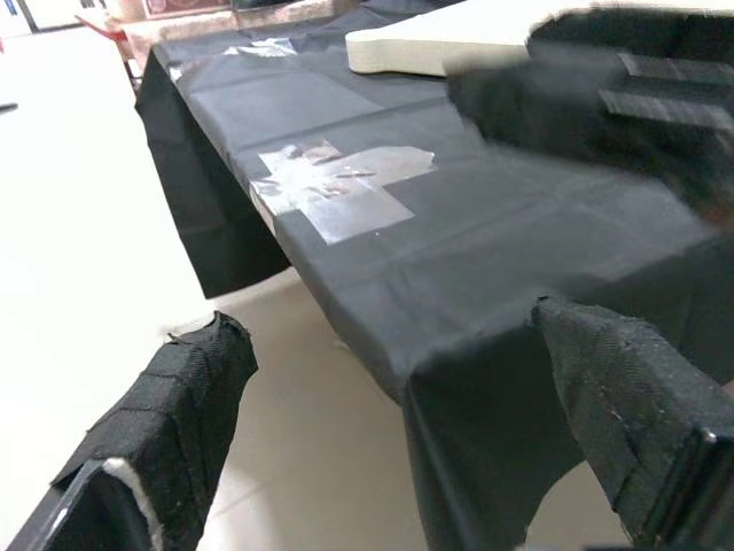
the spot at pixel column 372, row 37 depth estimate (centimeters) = 52.8
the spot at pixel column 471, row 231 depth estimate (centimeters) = 25.3
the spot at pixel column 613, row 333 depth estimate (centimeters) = 7.7
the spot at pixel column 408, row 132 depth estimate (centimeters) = 38.0
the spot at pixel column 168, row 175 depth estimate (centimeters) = 86.5
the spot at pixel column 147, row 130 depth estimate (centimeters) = 82.0
